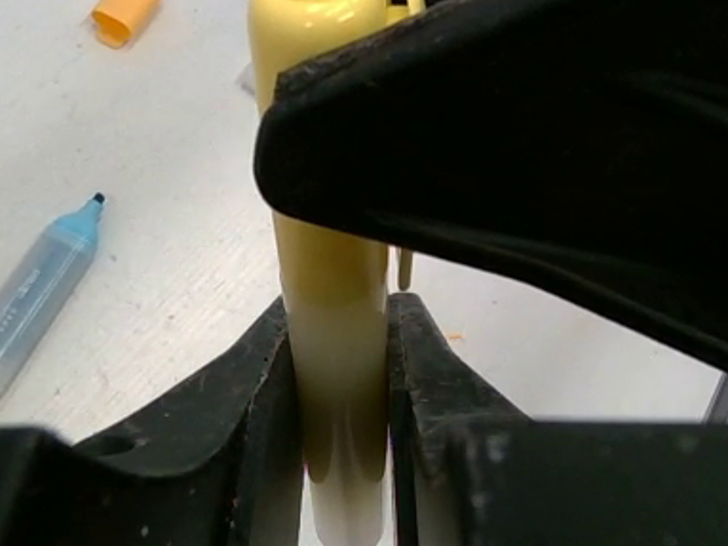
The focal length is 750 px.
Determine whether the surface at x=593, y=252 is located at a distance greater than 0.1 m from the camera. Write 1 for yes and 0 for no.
0
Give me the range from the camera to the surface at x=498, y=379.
Approximately 0.389 m.
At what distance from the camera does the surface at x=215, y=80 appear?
Approximately 0.399 m.
